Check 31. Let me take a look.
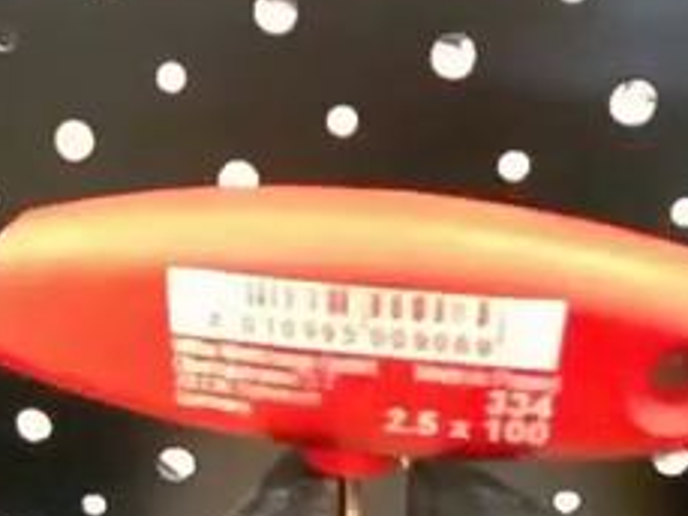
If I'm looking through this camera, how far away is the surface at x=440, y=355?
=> 9.2 cm.
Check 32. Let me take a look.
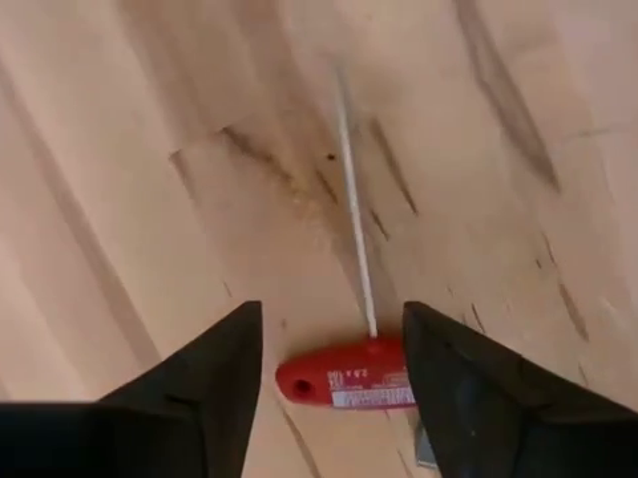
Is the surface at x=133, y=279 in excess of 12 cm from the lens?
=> yes
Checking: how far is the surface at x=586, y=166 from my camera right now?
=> 14.3 cm or so.
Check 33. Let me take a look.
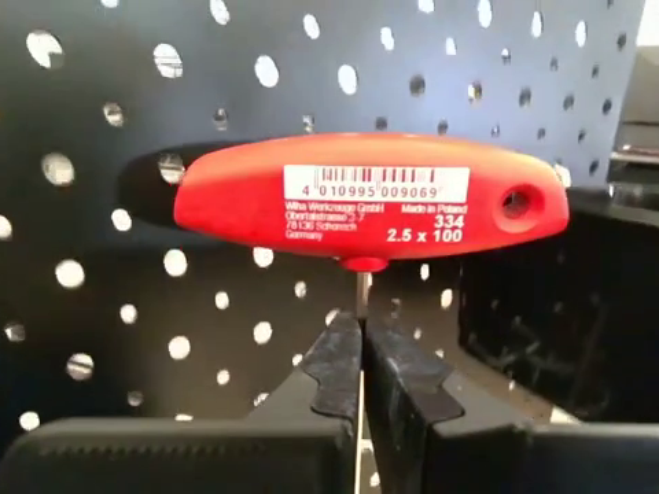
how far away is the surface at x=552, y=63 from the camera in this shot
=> Close to 20.4 cm.
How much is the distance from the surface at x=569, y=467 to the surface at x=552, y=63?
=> Somewhere around 21.3 cm.
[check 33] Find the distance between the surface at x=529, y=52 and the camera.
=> The depth is 19.0 cm.
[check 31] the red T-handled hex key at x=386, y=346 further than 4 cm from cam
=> yes
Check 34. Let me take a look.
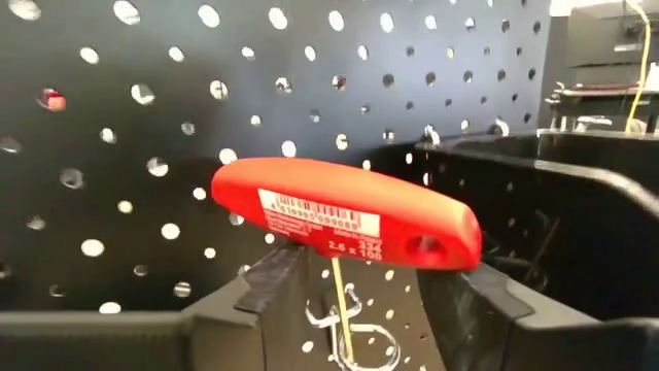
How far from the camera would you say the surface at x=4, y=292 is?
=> 11.4 cm, roughly.
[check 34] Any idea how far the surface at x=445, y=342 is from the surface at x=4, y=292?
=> It's about 14.5 cm.
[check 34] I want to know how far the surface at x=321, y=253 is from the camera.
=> The surface at x=321, y=253 sits about 9.0 cm away.
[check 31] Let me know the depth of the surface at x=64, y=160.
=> 15.6 cm or so.
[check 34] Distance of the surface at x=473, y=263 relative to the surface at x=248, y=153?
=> Around 10.7 cm.
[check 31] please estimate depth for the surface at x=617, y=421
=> I'd estimate 9.3 cm.
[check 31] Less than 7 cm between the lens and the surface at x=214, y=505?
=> no
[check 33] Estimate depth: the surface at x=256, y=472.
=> Approximately 3.5 cm.
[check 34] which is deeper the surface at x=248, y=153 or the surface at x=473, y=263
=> The surface at x=248, y=153, I'd say.
